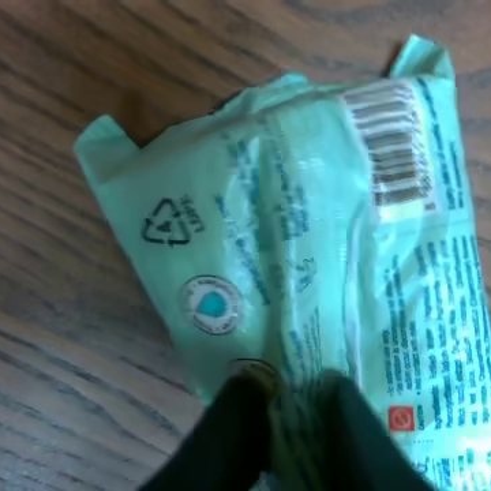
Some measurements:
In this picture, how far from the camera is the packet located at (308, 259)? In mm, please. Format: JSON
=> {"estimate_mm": 80}
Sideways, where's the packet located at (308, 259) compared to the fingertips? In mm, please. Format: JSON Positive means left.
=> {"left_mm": -6}
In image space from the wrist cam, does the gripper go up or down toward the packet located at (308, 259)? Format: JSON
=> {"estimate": "up"}
